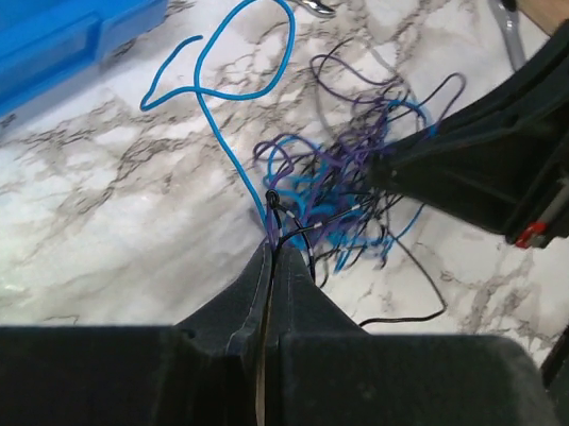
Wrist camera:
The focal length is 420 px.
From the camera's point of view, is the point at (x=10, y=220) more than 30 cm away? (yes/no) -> no
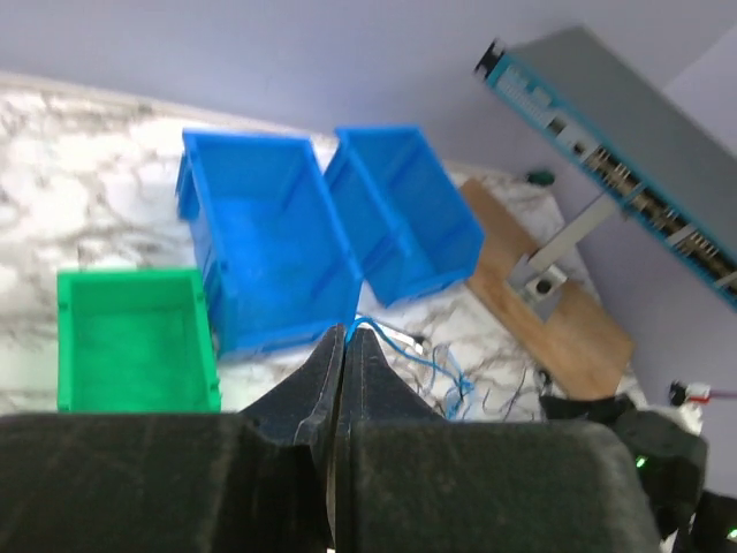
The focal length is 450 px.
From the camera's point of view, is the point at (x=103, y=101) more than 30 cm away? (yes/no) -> yes
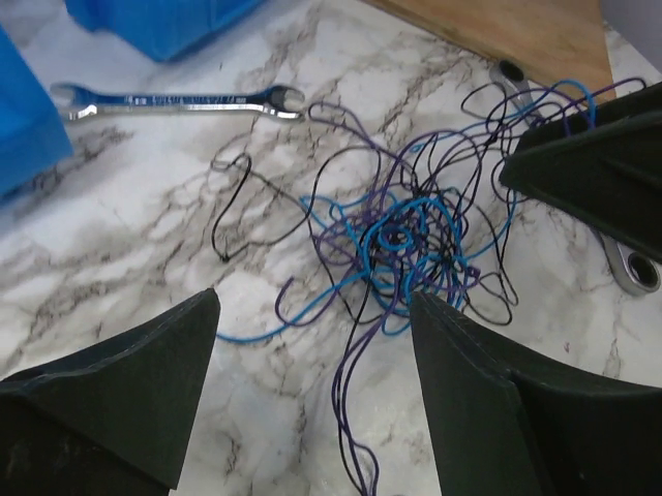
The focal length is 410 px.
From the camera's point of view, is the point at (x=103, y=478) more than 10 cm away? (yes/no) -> no
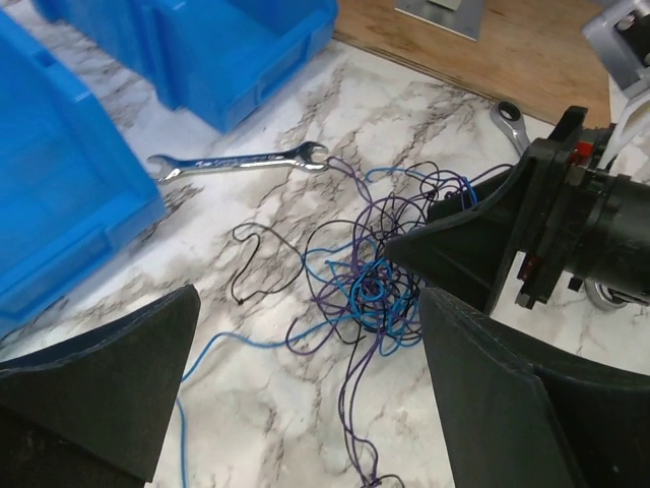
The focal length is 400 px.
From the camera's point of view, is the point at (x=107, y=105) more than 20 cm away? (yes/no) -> yes
